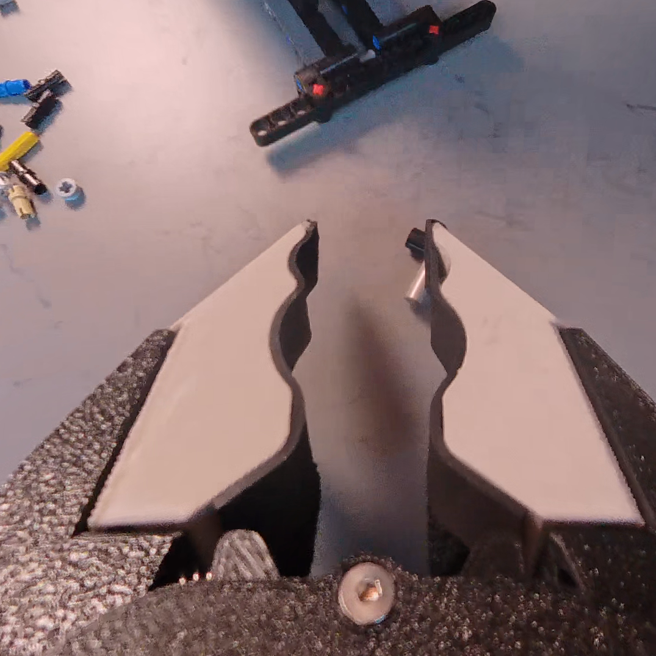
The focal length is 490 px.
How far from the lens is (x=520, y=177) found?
16.6 cm

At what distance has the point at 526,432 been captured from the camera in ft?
0.24

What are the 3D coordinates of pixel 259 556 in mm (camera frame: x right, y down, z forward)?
(-7, 26, 63)

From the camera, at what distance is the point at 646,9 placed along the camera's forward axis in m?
0.17

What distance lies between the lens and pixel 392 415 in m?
0.15

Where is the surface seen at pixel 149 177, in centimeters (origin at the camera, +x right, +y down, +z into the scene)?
(-6.5, -5.7, 18.5)

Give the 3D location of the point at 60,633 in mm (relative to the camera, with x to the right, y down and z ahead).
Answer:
(-28, 32, 59)

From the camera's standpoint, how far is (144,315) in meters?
0.17

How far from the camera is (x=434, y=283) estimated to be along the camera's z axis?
0.12 metres

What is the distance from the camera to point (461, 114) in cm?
17.4

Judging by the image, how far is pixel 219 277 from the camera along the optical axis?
0.17 m

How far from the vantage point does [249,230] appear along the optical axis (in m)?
0.17
